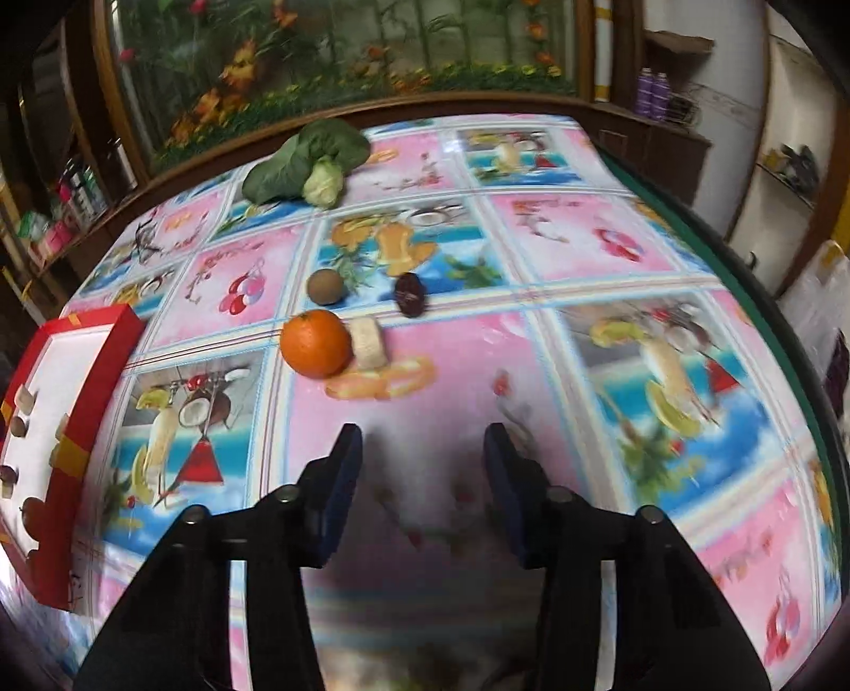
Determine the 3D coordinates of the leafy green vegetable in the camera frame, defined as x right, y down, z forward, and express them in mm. (-103, -162, 241)
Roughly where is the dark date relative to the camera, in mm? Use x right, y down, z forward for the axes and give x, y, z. (-6, -27, 161)
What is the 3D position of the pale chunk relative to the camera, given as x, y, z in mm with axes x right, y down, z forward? (-22, -4, 137)
